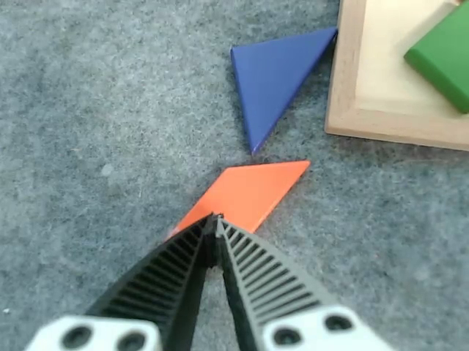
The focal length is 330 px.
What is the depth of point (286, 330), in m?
0.073
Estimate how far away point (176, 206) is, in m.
0.143
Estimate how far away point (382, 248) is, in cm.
13.1
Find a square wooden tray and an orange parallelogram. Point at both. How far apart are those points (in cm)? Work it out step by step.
Square wooden tray: at (344, 88), depth ≈ 13.5 cm
Orange parallelogram: at (253, 194), depth ≈ 13.1 cm
Offset across the image ≈ 5.7 cm
Depth offset = 13.5 - 13.1 = 0.4 cm
Straight-line distance = √(offset across the image² + depth offset²) = √(5.7² + 0.4²) = 5.7 cm
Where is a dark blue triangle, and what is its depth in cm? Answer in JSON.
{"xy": [275, 73], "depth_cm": 13.9}
